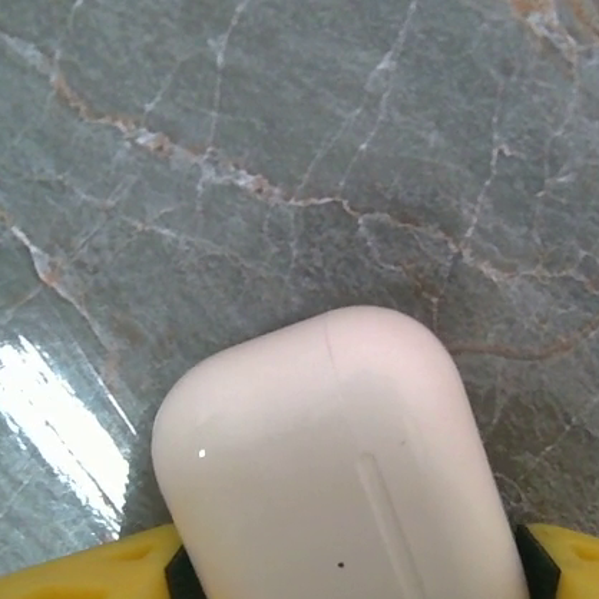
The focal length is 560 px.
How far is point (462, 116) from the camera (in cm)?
8.3
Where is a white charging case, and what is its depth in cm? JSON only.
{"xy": [321, 466], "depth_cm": 7.0}
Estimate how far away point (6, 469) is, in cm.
9.2
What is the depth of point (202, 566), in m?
0.075
